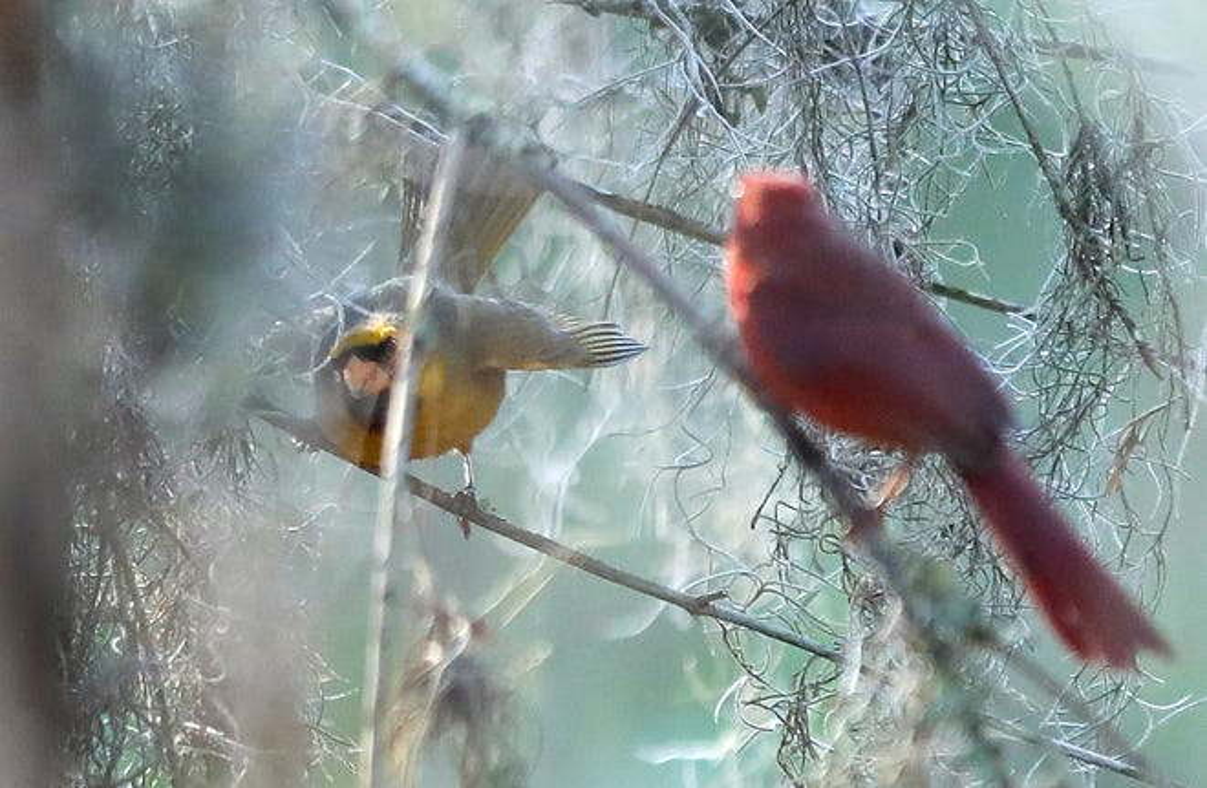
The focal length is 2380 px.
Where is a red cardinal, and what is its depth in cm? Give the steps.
Position in the image: (906, 394)
Edge pixels: (737, 200), (1165, 653)
Size in pixels = sqrt((1165 - 737)^2 + (653 - 200)^2) = 623 px
Real size: about 20.5 cm
Distance = focal length * real size / size in pixels = 2380 * 20.5 / 623 = 78.3 cm
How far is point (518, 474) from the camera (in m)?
1.155
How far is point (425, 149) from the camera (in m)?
0.844
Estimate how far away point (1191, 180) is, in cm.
97.9
